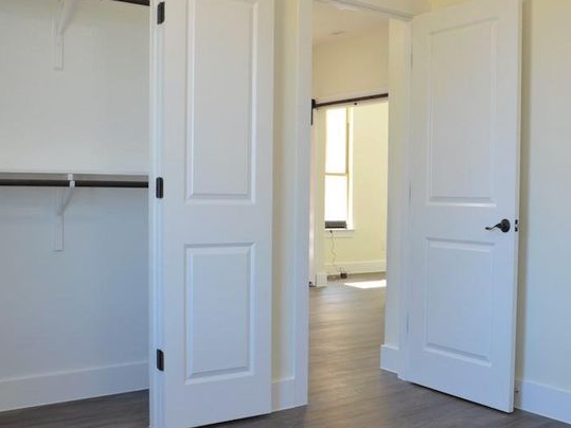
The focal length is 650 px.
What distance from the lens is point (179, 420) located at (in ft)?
9.95

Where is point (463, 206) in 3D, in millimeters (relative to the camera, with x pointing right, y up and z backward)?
(974, 43, -3559)

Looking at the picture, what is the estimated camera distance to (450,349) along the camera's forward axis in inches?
143

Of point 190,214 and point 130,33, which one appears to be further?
point 130,33

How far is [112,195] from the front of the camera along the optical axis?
367cm

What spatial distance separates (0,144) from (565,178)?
2.85m

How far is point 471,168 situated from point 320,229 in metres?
4.95

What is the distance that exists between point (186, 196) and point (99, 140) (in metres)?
0.86

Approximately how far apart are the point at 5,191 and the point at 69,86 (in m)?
0.64

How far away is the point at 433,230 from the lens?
374 centimetres

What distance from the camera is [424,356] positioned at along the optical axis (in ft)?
12.4

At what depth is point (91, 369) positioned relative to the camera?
11.8ft

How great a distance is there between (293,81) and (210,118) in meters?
0.57

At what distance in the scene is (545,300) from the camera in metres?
3.34

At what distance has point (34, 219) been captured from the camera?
3.46 metres

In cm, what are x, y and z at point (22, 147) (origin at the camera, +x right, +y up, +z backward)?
(-135, 34, -341)

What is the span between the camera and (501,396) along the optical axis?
3.33m

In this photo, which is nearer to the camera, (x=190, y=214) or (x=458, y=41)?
(x=190, y=214)

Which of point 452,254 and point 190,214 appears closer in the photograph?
point 190,214

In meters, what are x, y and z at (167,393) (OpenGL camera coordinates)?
(-0.54, -0.83, -3.01)

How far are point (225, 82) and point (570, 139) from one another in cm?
172
